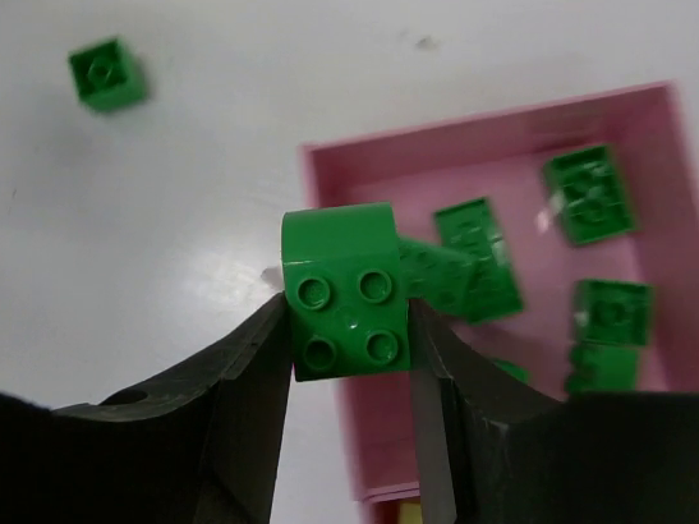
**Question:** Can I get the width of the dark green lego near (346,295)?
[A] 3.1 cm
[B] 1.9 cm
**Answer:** [A] 3.1 cm

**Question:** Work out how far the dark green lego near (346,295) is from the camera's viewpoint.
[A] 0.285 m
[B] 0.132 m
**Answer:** [B] 0.132 m

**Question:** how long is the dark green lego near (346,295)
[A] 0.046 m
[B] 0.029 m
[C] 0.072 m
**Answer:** [A] 0.046 m

